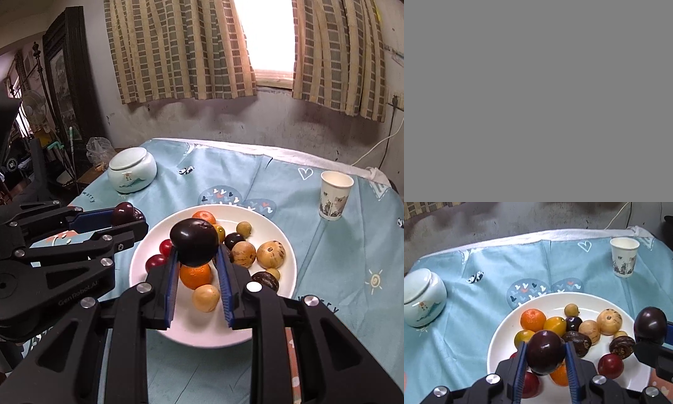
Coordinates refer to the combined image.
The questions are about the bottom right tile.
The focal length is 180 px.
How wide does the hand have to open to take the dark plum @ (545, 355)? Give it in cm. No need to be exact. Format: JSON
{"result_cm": 3}
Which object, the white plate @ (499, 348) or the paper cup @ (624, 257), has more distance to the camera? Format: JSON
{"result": "paper cup"}
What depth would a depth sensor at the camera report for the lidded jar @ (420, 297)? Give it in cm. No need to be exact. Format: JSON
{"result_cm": 29}
